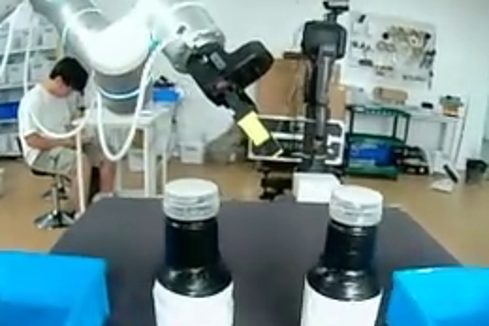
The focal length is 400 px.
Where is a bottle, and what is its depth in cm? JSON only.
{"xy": [341, 304], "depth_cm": 29.2}
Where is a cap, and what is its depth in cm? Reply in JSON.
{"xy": [190, 200], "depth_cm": 26.1}
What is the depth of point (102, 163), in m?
2.597
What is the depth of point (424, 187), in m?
3.919
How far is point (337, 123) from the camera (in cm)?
372.6
